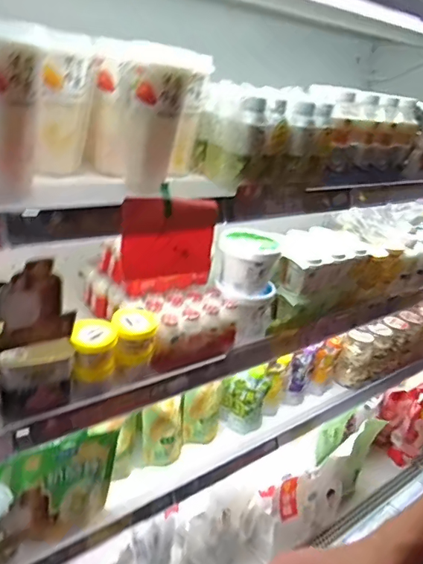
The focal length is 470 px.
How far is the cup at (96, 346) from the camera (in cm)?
69.7
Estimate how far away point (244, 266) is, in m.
0.852
